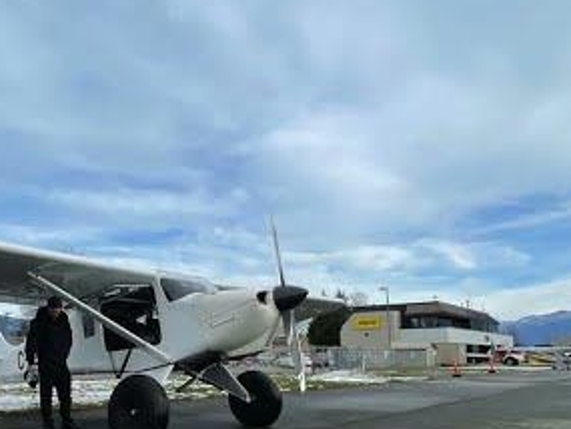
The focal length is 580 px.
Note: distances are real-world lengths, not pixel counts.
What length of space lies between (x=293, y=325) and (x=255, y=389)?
145cm

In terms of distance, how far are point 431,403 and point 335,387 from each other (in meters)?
6.84

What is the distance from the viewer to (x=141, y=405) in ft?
22.9

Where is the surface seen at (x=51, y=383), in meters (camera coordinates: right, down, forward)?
(-3.37, 2.43, 7.77)

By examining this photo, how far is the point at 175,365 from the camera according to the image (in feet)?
28.7

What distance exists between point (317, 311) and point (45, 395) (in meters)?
6.62

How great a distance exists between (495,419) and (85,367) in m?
7.96

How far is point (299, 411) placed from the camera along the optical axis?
12542mm

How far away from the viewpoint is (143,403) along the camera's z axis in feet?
22.9

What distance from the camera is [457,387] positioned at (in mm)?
23489

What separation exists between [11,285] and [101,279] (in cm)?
193

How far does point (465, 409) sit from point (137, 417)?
9.42 metres

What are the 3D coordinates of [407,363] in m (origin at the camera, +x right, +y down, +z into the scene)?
(11.27, 14.42, 58.07)

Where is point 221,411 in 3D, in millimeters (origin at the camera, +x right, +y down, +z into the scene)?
(-1347, 4260, 12217)

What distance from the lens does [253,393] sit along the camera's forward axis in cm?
971

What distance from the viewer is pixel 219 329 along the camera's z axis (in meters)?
8.44

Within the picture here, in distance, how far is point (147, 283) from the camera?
9552 millimetres

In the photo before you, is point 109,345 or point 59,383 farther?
point 109,345

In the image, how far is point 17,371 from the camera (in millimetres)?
12648
